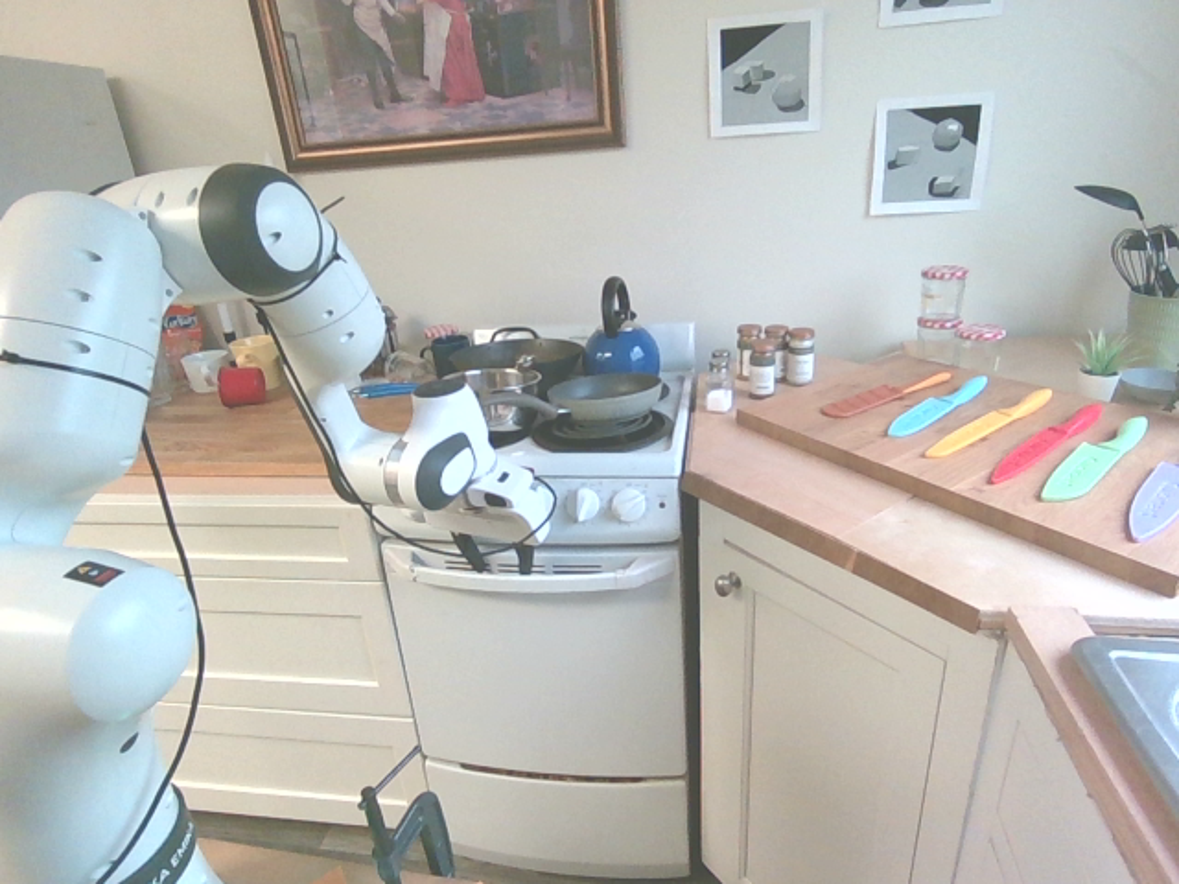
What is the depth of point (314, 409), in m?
0.835
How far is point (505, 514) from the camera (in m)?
1.019
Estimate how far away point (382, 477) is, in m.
0.883
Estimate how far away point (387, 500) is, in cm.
90.0
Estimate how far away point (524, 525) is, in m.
1.008
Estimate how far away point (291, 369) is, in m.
0.776
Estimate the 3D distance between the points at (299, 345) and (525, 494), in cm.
38.8
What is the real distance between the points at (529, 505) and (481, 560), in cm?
19.8
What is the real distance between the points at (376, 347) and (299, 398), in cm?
14.2
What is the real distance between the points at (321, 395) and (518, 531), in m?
0.343
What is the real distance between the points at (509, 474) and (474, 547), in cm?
18.8
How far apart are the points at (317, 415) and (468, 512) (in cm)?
28.5
